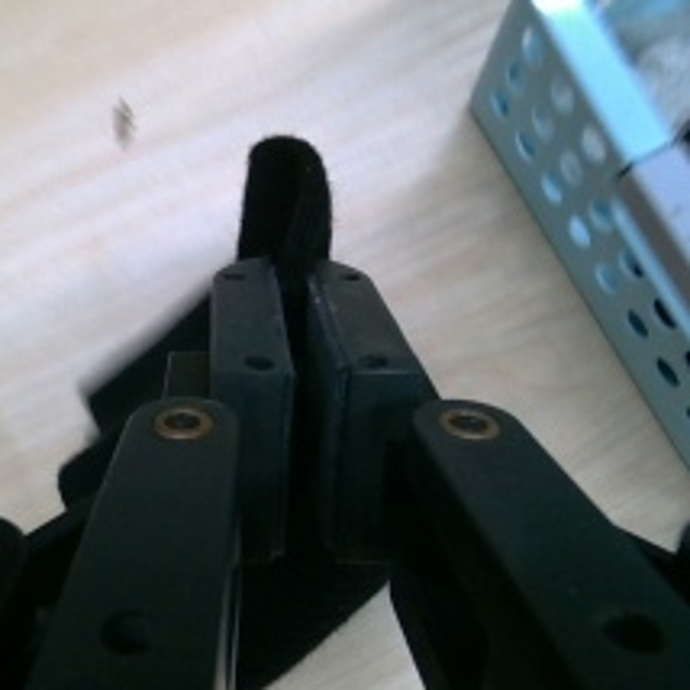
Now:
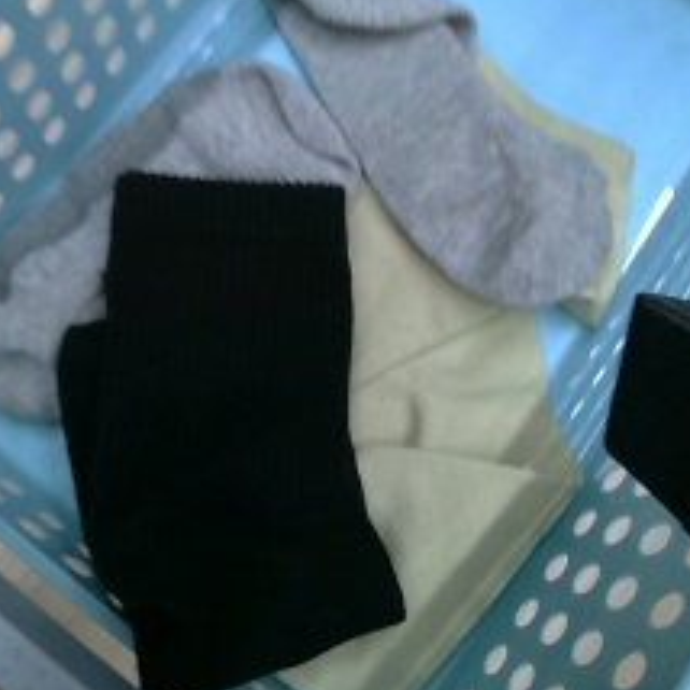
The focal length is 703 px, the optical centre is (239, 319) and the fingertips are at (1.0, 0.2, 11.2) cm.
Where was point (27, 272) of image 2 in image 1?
[666, 53]
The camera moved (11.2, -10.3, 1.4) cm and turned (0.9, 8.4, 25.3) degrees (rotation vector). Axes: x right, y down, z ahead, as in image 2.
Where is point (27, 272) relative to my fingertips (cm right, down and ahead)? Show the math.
In image 1: (666, 53)
Lens distortion: small
With the camera's turn undone = (666, 53) rotated by (-0.9, -8.4, -25.3) degrees = (399, -44)
Shift in x = 399 - 27 = 372 px
Pixels from centre = 399 - 239 = 160 px
Depth = (focal length * move right - pixels from centre * move ahead) / shift = (703 * 11.2 - 160 * 1.4) / 372 = (7873.6 - 224) / 372 = 7649.6 / 372 = 20.6 cm
Right of the camera = (x - centre x) * depth / focal length = (27 - 239) * 20.6 / 703 = -6.2 cm
Down from the camera = (y - centre y) * depth / focal length = (272 - 319) * 20.6 / 703 = -1.4 cm
From the fingertips = (right, down, depth) - fingertips = (-6.2, -1.4, 20.6) - (1.0, 0.2, 11.2) = (-7.2, -1.6, 9.4) cm
If I closed now, would that point be between the fingertips? no
